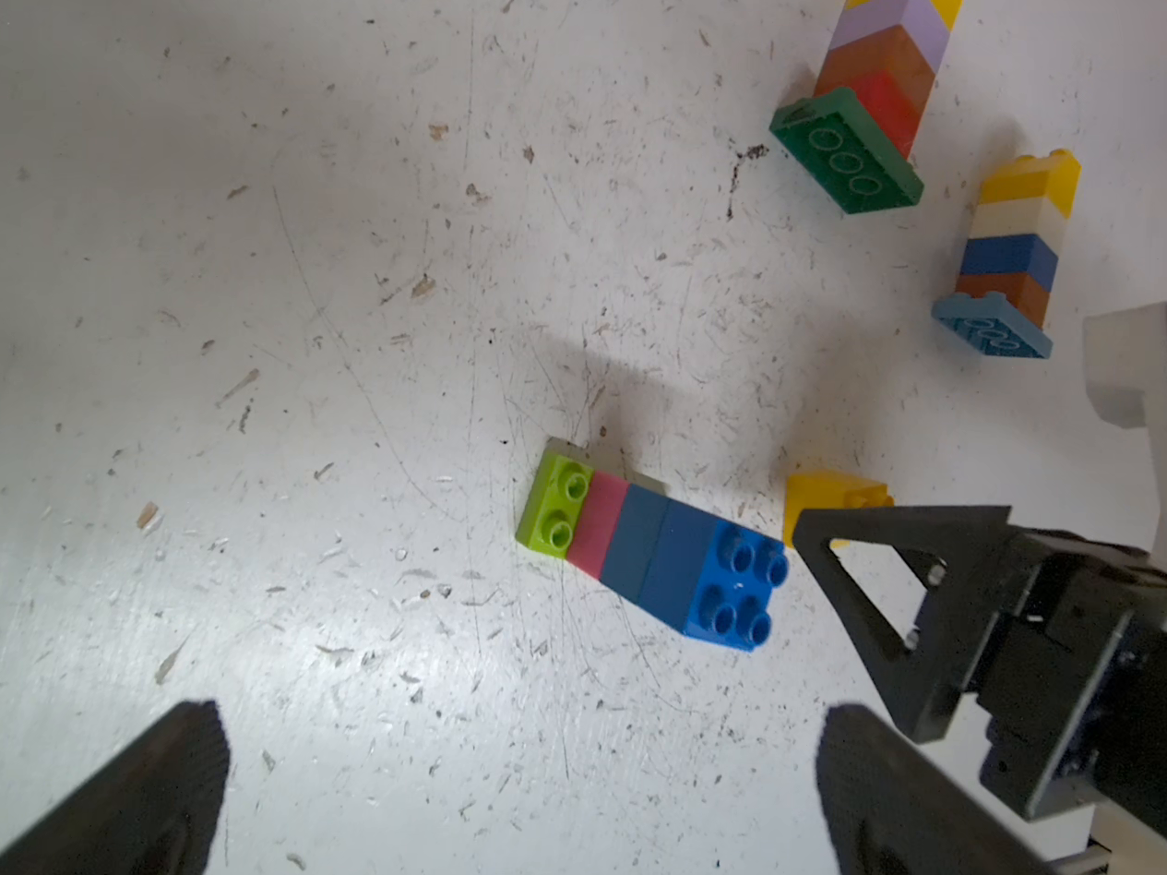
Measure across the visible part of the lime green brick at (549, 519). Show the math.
Real size: about 3.1 cm
Edges: (539, 552), (569, 460)
Size in pixels = sqrt((569 - 539)^2 + (552 - 460)^2) = 97 px
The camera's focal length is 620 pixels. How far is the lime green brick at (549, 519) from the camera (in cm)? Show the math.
Depth = focal length * real size / size in pixels = 620 * 3.1 / 97 = 19.8 cm
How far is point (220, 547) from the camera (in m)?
0.168
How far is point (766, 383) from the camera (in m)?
0.269
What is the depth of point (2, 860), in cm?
6.4
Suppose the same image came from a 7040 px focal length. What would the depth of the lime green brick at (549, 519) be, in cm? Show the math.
Depth = focal length * real size / size in pixels = 7040 * 3.1 / 97 = 225.0 cm
